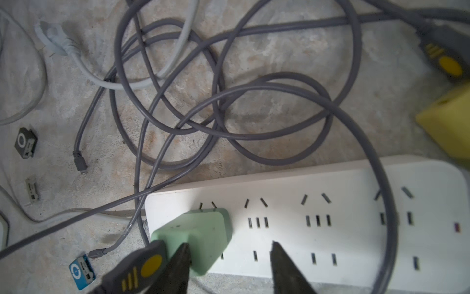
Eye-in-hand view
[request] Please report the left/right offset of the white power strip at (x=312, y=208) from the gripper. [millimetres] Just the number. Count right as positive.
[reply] +58
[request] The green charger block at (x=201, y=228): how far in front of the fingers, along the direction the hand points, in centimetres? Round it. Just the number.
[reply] 1
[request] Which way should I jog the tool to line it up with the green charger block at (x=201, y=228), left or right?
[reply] left
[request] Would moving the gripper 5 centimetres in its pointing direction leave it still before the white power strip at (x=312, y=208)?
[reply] No
